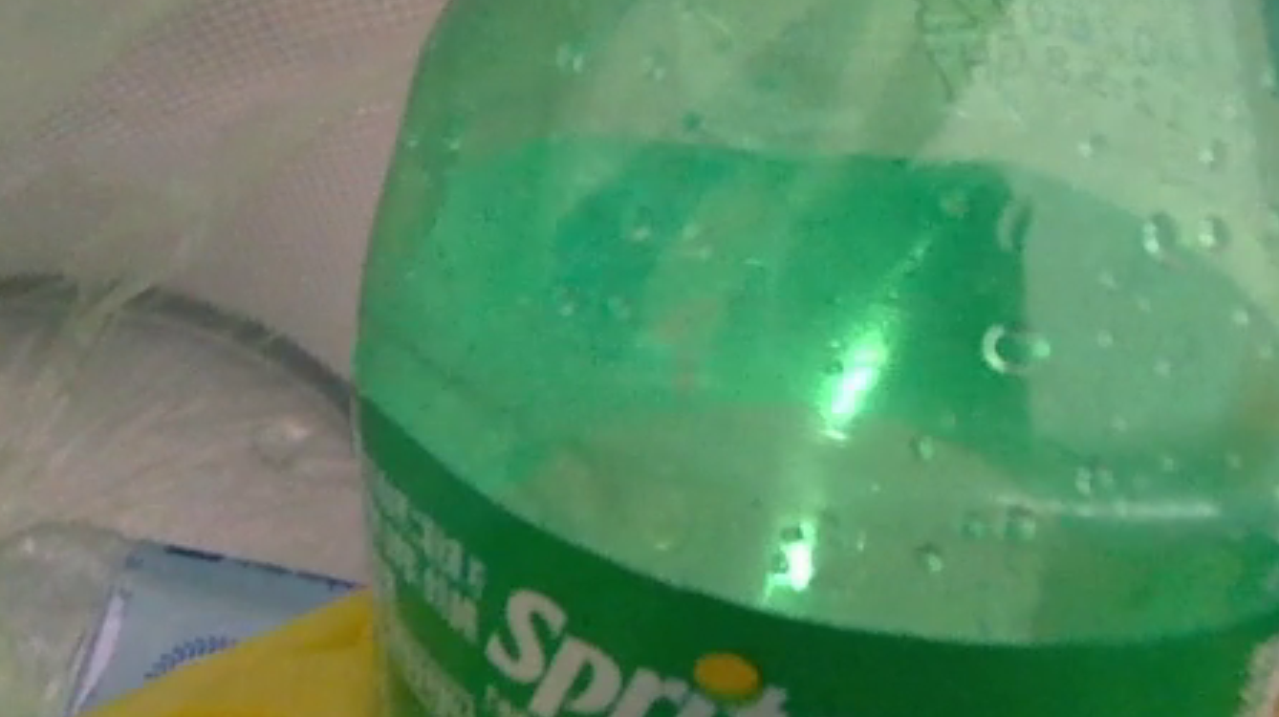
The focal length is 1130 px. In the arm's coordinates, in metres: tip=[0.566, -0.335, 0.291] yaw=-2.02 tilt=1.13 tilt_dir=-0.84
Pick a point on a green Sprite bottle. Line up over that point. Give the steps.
Green Sprite bottle: pixel (884, 259)
Going straight down, the gripper lands at: (760, 647)
Error right in the picture ≈ -0.027 m (as if seen from straight overhead; perspective puts the point's pixel right of the landing spot)
Error up in the picture ≈ 0.007 m
Picture right, in the arm's axes = (cos(yaw), sin(yaw)) = (cos(-2.02), sin(-2.02)) = (-0.434, -0.901)
Picture up, in the arm's axes = (-sin(yaw), cos(yaw)) = (0.901, -0.434)
Move = error right × picture right + error up × picture up = -0.027 × (-0.434, -0.901) + 0.007 × (0.901, -0.434) = (0.018, 0.021) m
Target = tip + move = (0.566, -0.335) + (0.018, 0.021) = (0.584, -0.314) m
Length of the move = √(0.018² + 0.021²) = 0.028 m
Lined up before the move (within 0.02 m)? 0.028 ≥ 0.02, so no
